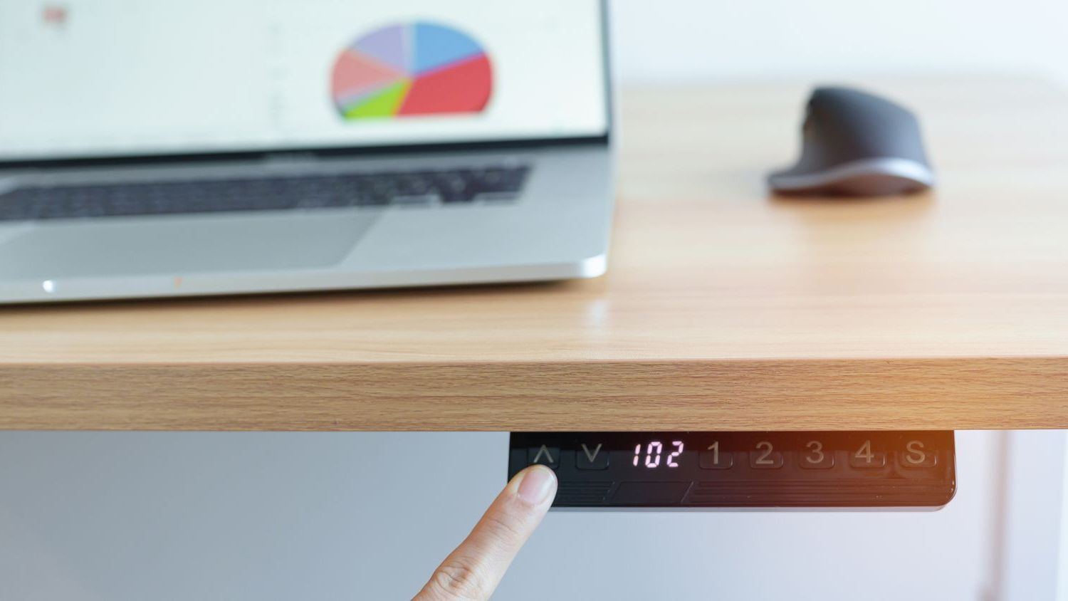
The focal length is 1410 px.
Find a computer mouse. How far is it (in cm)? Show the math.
Pixel: (856, 147)
Edge pixels: (768, 177), (922, 145)
Apparent size = sqrt((922 - 768)^2 + (177 - 145)^2) = 157 px
Real size: about 7.2 cm
Distance = focal length * real size / apparent size = 1410 * 7.2 / 157 = 64.7 cm
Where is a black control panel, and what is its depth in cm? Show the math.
Pixel: (742, 470)
Edge pixels: (508, 466), (954, 470)
Apparent size = sqrt((954 - 508)^2 + (470 - 466)^2) = 446 px
Real size: about 17.2 cm
Distance = focal length * real size / apparent size = 1410 * 17.2 / 446 = 54.4 cm
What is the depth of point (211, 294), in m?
0.547
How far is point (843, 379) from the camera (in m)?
0.485
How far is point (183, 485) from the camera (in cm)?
76.7
